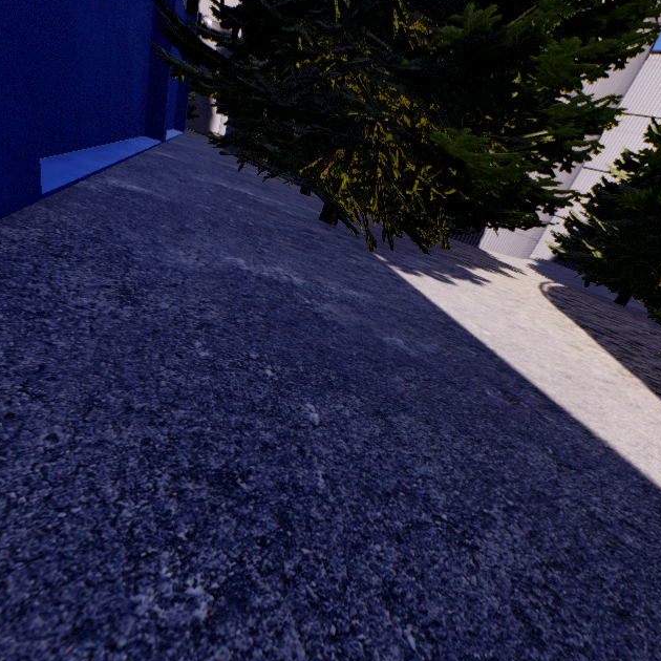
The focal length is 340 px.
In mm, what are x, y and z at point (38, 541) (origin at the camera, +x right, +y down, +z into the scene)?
(-742, 536, 853)

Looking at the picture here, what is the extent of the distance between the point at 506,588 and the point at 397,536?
40 cm

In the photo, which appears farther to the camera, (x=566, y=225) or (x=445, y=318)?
(x=566, y=225)

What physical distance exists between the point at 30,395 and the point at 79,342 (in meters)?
0.37

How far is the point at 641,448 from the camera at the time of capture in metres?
2.41

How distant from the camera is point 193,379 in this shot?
1.56m

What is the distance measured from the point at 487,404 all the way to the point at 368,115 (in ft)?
12.1

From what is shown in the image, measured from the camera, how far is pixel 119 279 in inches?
84.3

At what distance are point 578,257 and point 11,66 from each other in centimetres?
1440

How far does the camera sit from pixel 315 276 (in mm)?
3494

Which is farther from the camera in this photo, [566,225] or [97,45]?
[566,225]

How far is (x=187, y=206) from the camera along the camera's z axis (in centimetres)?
438

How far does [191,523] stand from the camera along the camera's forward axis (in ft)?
3.31

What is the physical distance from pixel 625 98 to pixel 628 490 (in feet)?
92.2

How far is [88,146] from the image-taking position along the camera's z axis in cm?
545

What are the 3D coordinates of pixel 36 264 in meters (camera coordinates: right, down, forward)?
(-1.75, -0.39, 1.98)

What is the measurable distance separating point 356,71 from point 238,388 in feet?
14.9

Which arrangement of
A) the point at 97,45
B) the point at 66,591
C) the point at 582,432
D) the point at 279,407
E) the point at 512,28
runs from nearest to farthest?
the point at 66,591 < the point at 279,407 < the point at 582,432 < the point at 512,28 < the point at 97,45

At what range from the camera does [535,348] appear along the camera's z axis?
3732mm

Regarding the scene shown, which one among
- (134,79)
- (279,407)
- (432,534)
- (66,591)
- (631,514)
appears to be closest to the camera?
(66,591)

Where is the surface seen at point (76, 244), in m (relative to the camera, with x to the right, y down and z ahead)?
(-1.81, -0.61, 2.37)

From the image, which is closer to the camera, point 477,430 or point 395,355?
point 477,430

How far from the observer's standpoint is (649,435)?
265cm
